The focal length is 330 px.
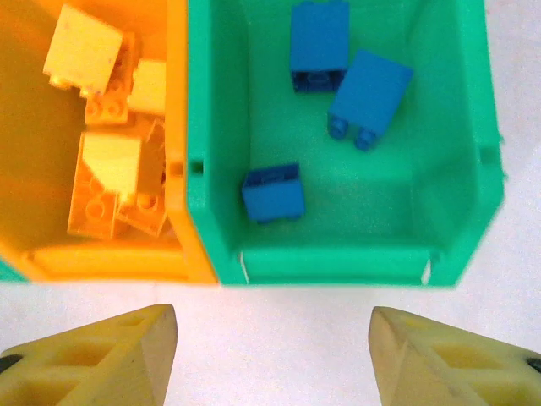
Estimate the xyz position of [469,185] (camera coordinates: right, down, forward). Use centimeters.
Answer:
(7.7, -0.7, 12.7)

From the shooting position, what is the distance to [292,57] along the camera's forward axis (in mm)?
182

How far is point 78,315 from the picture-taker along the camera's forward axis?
231 mm

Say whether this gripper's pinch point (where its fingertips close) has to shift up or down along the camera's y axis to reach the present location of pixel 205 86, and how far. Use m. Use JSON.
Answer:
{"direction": "up", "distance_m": 0.083}

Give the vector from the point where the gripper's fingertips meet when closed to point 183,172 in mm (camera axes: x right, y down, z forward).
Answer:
(-37, -47, 46)

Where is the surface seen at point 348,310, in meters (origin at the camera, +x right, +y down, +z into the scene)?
(0.048, 0.065, 0.200)

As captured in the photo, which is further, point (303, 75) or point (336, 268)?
point (303, 75)

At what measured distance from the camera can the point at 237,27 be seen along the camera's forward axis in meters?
0.192

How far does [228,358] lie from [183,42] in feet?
0.596

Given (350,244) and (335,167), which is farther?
(335,167)

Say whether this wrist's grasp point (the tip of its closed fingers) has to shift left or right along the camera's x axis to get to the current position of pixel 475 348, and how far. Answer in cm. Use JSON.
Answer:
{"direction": "right", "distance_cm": 4.3}

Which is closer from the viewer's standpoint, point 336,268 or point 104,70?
point 336,268

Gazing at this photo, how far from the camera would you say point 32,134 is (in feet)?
0.635

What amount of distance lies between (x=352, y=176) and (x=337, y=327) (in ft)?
0.302

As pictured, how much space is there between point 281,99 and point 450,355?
0.175m

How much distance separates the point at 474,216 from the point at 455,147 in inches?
1.21

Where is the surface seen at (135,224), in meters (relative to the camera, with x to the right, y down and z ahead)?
(-0.079, 0.013, 0.197)

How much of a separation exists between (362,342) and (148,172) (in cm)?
15.8

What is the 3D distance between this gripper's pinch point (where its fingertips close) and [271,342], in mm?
124

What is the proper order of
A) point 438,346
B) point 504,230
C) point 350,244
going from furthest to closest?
1. point 504,230
2. point 350,244
3. point 438,346

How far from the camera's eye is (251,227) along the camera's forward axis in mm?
201

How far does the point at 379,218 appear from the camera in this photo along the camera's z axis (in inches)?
7.75

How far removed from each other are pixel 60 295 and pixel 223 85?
19.2cm

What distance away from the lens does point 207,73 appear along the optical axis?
5.54 inches

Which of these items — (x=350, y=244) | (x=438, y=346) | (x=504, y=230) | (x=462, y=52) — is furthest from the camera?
(x=504, y=230)

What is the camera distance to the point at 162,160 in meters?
0.194

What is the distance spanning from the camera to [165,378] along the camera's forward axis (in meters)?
0.087
